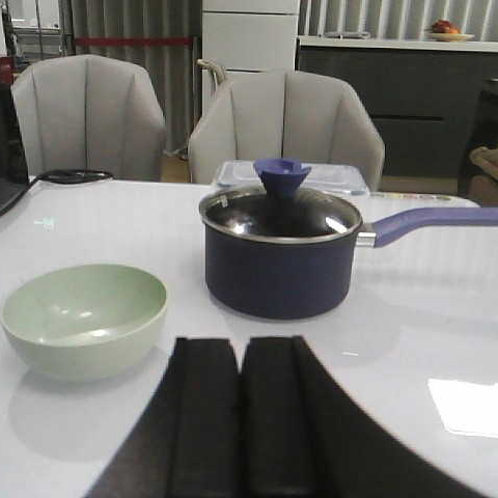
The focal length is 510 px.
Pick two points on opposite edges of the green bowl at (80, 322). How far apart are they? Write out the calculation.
True size ≈ 12.4 cm
Opposite edges: (0, 322), (163, 322)
Size in the image = 163 - 0 = 163 px
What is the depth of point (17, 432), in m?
0.366
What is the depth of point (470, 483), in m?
0.337
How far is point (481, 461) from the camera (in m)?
0.355
